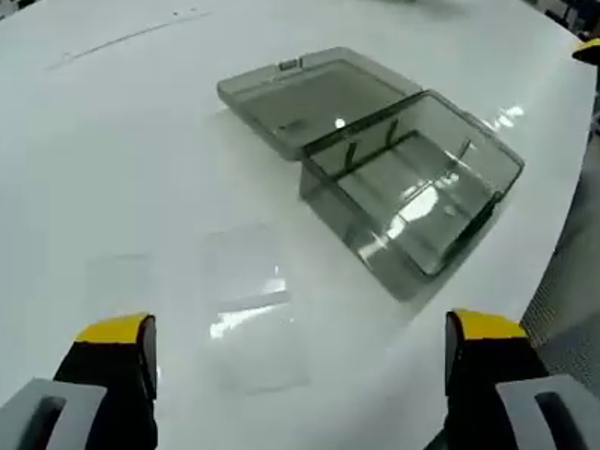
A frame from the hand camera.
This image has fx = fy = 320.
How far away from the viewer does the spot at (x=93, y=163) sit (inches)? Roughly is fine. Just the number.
9

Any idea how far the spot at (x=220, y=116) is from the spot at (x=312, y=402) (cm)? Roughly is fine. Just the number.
25

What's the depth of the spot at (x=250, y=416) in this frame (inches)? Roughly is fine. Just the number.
6

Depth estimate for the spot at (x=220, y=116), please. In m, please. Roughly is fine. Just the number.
0.28

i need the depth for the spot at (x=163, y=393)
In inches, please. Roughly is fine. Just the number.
6

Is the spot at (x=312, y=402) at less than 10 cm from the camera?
no

